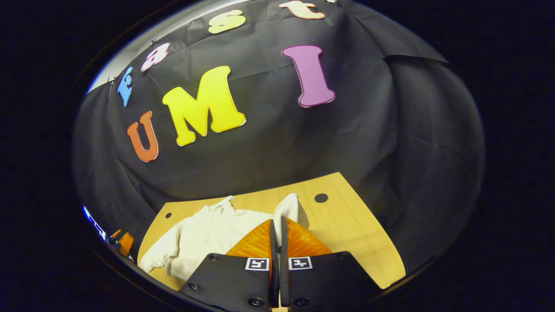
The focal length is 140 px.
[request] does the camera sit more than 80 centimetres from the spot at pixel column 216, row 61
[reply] no
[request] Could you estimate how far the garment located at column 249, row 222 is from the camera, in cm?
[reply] approx. 46.7 centimetres
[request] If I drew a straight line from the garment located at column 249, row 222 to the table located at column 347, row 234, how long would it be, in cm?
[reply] approx. 34.3 centimetres
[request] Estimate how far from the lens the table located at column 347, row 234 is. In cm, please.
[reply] approx. 32.2 centimetres
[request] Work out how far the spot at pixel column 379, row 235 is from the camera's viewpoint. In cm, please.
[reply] approx. 26.7 centimetres
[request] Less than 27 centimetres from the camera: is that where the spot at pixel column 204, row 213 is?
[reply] no
